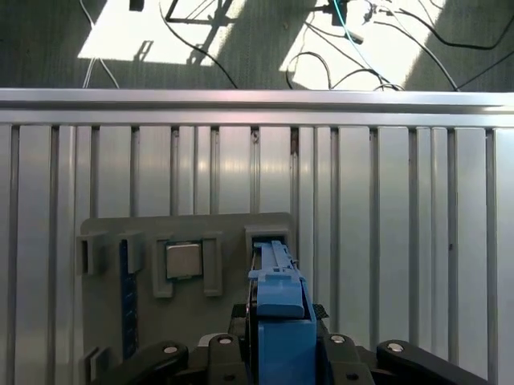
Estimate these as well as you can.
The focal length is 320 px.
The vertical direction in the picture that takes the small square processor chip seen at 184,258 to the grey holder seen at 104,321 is down.
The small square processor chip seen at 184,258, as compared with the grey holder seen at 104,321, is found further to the right in the image.
